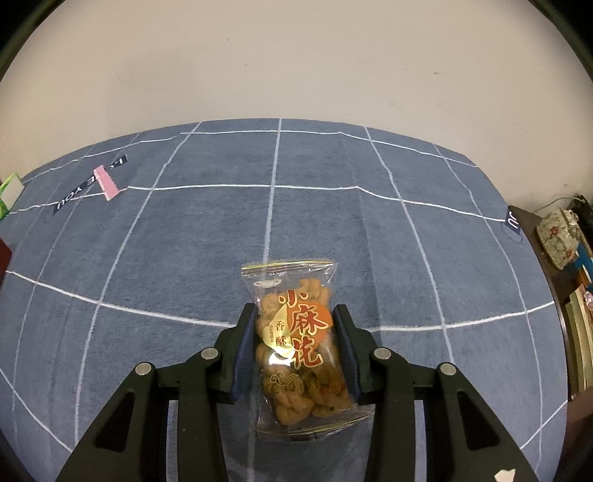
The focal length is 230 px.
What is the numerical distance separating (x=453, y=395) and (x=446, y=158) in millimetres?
346

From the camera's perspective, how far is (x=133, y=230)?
16.3cm

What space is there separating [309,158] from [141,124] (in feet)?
1.014

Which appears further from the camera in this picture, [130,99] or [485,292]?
[130,99]

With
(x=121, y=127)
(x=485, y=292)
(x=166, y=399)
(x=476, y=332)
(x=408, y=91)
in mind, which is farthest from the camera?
(x=121, y=127)

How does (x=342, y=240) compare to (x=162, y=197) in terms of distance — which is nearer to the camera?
(x=342, y=240)

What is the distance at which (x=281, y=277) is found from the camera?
0.438 ft

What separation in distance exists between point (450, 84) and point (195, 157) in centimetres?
38.2

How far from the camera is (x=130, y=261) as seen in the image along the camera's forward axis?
144 millimetres

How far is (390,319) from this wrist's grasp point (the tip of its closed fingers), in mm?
59

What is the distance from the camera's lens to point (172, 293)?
133 mm

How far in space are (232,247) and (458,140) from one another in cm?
39.7

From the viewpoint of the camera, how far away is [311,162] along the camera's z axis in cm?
22.5

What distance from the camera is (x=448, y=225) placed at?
186 mm

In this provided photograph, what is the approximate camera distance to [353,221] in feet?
0.586

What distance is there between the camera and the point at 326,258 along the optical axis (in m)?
0.156

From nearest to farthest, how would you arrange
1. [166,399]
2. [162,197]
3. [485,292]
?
[166,399] → [485,292] → [162,197]

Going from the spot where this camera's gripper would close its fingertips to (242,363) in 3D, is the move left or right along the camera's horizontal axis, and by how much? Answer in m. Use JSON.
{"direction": "left", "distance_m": 0.022}

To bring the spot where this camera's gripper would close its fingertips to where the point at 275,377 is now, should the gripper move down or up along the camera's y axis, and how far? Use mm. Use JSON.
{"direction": "down", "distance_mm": 19}

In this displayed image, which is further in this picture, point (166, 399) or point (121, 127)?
point (121, 127)

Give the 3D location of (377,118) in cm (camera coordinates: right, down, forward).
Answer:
(12.4, -20.0, 28.6)

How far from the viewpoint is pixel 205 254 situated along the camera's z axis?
15.3 cm

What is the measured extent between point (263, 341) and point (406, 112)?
357 millimetres

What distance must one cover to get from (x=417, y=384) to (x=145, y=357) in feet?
0.464

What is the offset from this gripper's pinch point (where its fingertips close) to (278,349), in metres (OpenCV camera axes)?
(-0.008, 0.007, -0.034)

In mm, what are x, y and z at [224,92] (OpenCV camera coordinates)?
(-104, -233, 262)

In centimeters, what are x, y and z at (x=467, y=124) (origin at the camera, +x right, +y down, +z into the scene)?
(29.2, -21.6, 25.7)
